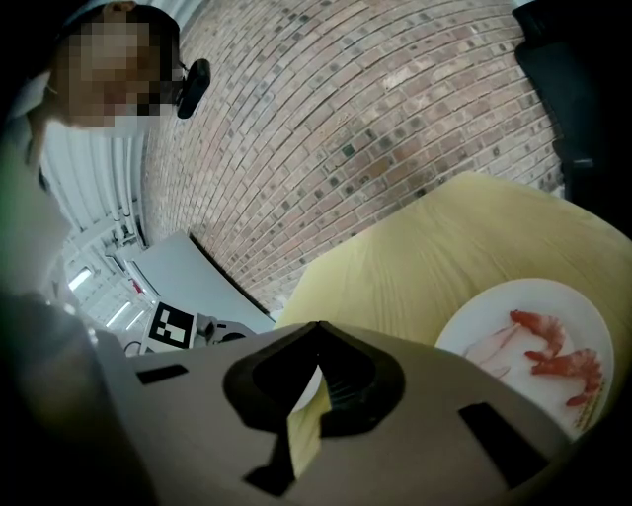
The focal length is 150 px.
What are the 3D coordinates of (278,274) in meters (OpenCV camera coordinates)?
(-0.271, 0.190, 1.018)

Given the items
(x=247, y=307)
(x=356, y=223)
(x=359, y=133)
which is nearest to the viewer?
(x=359, y=133)

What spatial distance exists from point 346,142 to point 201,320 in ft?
2.16

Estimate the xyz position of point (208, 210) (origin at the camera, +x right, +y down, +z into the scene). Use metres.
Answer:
(-0.772, -0.258, 0.905)

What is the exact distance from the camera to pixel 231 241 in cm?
99.7

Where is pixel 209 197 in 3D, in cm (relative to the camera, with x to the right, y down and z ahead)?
(-71.7, -33.4, 83.7)

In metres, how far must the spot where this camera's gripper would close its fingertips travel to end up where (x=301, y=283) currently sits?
0.39

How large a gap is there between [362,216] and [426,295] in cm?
52.2

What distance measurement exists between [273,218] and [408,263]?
0.71 metres

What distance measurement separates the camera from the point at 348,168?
54.4 cm

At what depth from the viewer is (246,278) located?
1.19m

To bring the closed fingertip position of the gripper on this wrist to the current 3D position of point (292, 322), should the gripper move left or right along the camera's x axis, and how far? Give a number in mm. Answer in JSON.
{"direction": "left", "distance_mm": 49}

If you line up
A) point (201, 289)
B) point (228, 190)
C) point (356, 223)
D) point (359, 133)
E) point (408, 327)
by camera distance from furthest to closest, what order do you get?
point (201, 289) > point (228, 190) > point (356, 223) > point (359, 133) > point (408, 327)

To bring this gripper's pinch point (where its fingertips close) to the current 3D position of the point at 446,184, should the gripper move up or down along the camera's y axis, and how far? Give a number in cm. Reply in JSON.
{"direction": "up", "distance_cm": 22.1}

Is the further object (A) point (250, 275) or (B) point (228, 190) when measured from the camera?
(A) point (250, 275)

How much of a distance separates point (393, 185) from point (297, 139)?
0.43 meters

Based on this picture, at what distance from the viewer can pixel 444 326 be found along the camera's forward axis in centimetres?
11.0

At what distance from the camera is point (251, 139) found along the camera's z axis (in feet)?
1.89

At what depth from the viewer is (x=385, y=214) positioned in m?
0.60

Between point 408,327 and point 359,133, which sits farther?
point 359,133

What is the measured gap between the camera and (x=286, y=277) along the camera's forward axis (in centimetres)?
101.0

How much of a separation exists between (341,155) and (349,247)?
369mm

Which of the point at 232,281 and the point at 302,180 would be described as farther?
the point at 232,281

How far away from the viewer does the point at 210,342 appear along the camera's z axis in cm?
16.8

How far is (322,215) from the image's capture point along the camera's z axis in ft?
2.27

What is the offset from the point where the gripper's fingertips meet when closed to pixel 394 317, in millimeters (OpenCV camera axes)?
(103, 35, 57)

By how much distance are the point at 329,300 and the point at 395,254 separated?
6.28 inches
